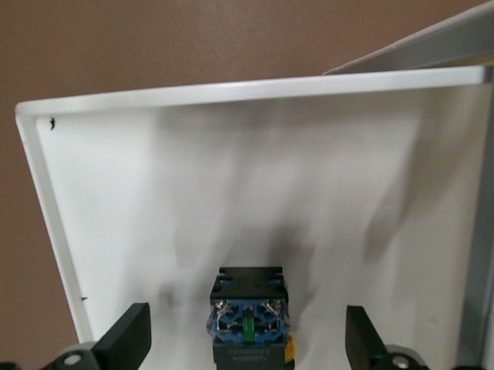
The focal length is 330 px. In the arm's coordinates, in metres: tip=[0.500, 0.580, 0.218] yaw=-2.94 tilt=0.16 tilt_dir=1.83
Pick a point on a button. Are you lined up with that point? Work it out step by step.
Button: at (247, 318)
Where the gripper would land: (250, 312)
Error right in the picture ≈ 0.000 m
Error up in the picture ≈ 0.008 m
Picture right, in the arm's axes = (cos(yaw), sin(yaw)) = (cos(-2.94), sin(-2.94)) = (-0.980, -0.200)
Picture up, in the arm's axes = (-sin(yaw), cos(yaw)) = (0.200, -0.980)
Move = error right × picture right + error up × picture up = 0.000 × (-0.980, -0.200) + 0.008 × (0.200, -0.980) = (0.002, -0.008) m
Target = tip + move = (0.500, 0.580) + (0.002, -0.008) = (0.502, 0.572) m
Length of the move = √(0.002² + (-0.008)²) = 0.008 m
Lined up (within 0.02 m)? 0.008 < 0.02, so yes
